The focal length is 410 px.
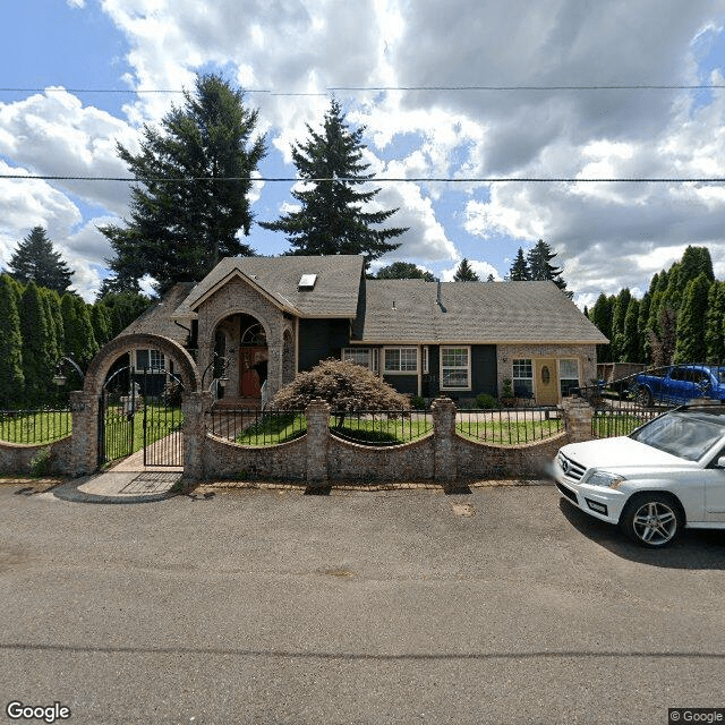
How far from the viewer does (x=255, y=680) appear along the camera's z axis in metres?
3.46

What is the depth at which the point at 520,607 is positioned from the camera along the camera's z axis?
4.50 m

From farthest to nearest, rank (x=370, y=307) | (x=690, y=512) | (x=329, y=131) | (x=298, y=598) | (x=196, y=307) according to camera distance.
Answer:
(x=329, y=131)
(x=370, y=307)
(x=196, y=307)
(x=690, y=512)
(x=298, y=598)

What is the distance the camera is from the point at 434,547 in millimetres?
5992

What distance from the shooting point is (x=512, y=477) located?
348 inches

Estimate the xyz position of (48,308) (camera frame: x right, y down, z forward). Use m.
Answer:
(-15.76, -2.70, 20.36)

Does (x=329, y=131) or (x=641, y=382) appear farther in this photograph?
(x=329, y=131)

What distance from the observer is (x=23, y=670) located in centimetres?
355

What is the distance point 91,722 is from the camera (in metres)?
3.04

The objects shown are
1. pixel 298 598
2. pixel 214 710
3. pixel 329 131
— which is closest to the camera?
pixel 214 710

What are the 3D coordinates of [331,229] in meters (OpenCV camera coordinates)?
(-2.88, -12.30, 37.53)

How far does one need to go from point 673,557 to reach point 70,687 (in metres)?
7.03

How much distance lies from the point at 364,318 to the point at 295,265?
17.6ft

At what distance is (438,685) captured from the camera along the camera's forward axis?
3.39m

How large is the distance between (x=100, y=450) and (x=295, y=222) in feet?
103

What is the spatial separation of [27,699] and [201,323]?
14.2m

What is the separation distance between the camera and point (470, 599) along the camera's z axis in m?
4.65

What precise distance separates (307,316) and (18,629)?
14464mm

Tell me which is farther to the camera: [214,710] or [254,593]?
[254,593]

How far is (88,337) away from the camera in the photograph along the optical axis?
22922 millimetres

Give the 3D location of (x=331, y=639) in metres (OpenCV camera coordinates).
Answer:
(-0.31, 2.72, 3.99)

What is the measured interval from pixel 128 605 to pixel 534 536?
5575 mm

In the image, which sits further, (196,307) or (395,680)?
(196,307)
